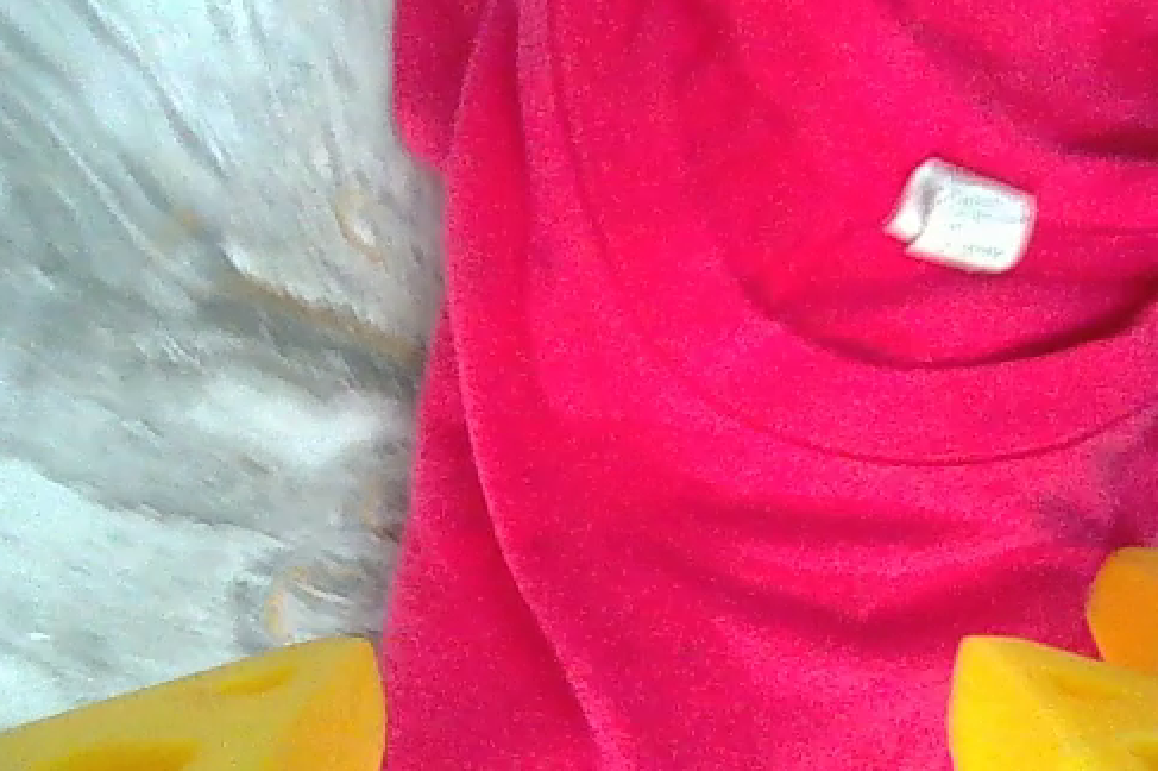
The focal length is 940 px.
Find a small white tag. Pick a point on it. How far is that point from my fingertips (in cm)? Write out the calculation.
Where the fingertips would meet: pixel (664, 690), depth ≈ 9.3 cm
Small white tag: pixel (961, 217), depth ≈ 19.4 cm
Ahead = object depth - fingertip depth = 19.4 - 9.3 = 10.1 cm
Right of the fingertips ≈ 6.3 cm
Down from the fingertips ≈ -6.0 cm
Straight-line distance = √(ahead² + right² + down²) = √(10.1² + 6.3² + (-6.0)²) = 13.3 cm
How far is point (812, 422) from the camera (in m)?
0.19
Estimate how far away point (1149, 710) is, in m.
0.07
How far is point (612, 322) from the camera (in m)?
0.17
